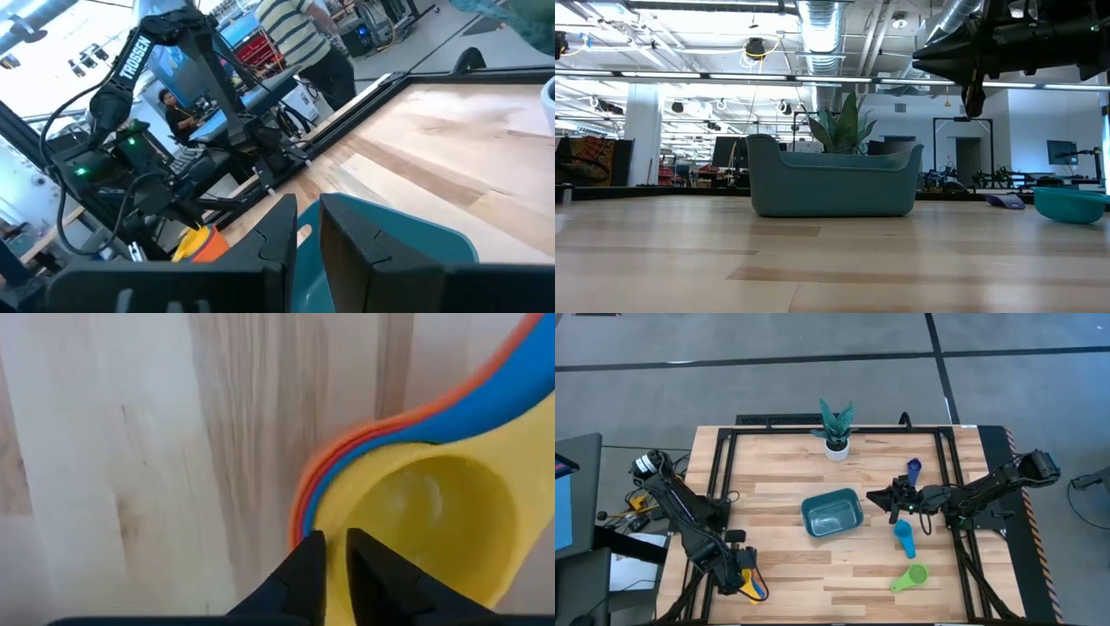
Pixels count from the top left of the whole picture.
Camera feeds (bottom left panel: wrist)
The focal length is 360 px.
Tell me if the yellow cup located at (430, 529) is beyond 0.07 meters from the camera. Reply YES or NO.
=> YES.
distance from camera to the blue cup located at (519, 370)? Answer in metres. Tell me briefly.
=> Roughly 0.116 meters.
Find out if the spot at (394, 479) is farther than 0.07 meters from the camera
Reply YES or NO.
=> YES.
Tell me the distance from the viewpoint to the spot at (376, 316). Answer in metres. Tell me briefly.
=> Roughly 0.166 meters.
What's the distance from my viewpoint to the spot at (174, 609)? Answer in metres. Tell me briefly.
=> About 0.199 meters from the camera.
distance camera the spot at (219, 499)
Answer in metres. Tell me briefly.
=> Estimated at 0.186 meters.
